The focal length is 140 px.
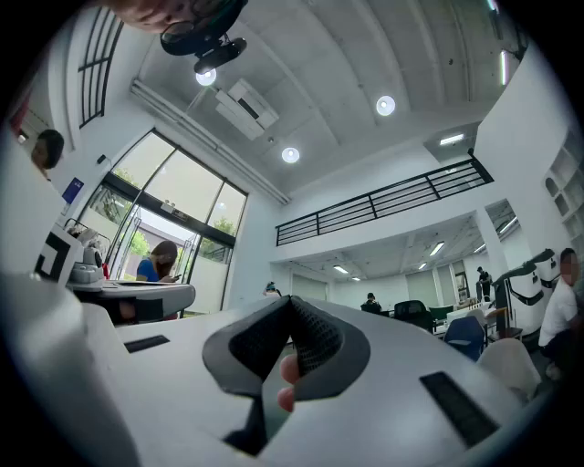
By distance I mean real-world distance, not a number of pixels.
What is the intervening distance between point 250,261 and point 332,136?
4.585m

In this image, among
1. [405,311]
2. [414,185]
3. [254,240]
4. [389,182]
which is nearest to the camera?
[405,311]

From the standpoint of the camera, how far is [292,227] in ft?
13.937

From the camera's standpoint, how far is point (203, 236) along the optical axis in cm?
289.4

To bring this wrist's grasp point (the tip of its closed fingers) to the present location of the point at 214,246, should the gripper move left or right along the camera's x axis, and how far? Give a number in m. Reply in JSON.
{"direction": "left", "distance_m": 1.952}

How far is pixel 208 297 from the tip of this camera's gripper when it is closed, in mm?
3468

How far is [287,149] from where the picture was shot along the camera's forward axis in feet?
11.391

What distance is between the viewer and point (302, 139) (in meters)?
4.074

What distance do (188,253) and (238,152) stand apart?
323.7 centimetres

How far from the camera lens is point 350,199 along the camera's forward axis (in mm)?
3324

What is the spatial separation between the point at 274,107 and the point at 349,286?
8.160 metres

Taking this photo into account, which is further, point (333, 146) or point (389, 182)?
point (333, 146)

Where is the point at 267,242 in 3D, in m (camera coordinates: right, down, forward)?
(-0.800, 0.350, 4.214)

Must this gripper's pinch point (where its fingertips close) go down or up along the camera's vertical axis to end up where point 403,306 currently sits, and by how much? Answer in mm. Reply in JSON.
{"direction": "down", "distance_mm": 643}

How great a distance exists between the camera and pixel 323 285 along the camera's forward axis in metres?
6.614

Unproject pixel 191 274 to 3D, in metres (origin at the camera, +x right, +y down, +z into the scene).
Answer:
(-2.172, 0.918, 2.460)

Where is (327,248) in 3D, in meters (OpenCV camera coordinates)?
(0.762, 0.402, 3.068)

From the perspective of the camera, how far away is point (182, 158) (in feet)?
9.404

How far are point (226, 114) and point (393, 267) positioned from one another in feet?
25.766

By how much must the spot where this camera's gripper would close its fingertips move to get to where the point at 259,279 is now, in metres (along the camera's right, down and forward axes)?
(-0.916, 1.271, 3.461)

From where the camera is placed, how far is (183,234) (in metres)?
2.769

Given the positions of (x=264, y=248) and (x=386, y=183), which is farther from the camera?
(x=264, y=248)

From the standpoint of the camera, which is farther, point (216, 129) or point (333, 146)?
point (333, 146)

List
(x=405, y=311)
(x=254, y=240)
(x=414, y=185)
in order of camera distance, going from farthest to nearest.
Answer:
(x=254, y=240)
(x=414, y=185)
(x=405, y=311)

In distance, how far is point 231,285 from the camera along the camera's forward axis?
2.895m

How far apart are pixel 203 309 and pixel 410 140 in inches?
260.61

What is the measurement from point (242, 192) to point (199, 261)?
98.01 inches
